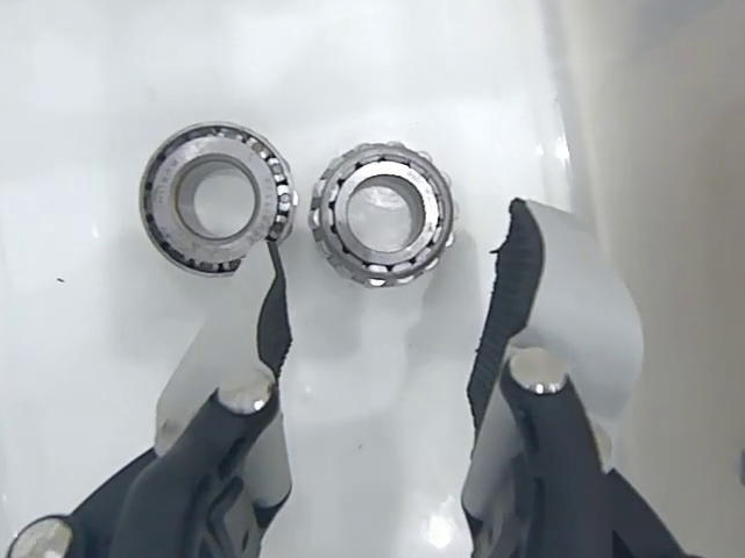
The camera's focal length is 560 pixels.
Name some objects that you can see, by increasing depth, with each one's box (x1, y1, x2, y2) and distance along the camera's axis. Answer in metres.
1. metal roller bearing: [140, 122, 297, 276], 0.135 m
2. metal roller bearing: [308, 143, 455, 287], 0.146 m

